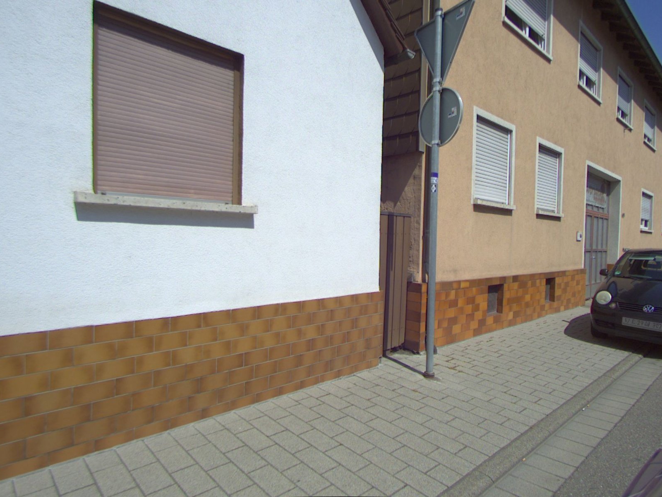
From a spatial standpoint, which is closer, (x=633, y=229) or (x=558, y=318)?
(x=558, y=318)

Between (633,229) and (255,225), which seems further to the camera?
(633,229)

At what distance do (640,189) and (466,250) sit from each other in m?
11.2

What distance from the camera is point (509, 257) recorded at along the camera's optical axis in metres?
7.00

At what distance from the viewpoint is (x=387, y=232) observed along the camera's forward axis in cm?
497

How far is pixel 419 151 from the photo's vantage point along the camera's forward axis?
5252mm

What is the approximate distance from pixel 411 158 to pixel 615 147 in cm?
908

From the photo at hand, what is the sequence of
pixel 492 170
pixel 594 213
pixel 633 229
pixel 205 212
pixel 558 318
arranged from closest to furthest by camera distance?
pixel 205 212 → pixel 492 170 → pixel 558 318 → pixel 594 213 → pixel 633 229

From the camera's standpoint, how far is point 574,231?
9.08 m

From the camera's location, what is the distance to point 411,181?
212 inches

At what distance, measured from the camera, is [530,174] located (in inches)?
293

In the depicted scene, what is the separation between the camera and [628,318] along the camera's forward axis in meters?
5.74

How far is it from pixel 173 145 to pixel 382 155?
128 inches

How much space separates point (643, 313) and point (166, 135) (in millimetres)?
6331

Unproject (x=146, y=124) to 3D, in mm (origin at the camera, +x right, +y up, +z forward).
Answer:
(-1323, 854, 2979)

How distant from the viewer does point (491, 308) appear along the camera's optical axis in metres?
6.63

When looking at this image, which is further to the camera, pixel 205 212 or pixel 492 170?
pixel 492 170

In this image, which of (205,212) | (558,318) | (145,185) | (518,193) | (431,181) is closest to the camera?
(145,185)

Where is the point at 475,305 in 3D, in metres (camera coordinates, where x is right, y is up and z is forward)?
(2.15, -0.82, 6.07)

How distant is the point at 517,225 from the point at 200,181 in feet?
19.0

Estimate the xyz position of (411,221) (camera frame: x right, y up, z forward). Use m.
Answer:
(1.05, 0.34, 5.31)

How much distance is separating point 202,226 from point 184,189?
12.1 inches

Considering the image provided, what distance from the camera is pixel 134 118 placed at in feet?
9.59
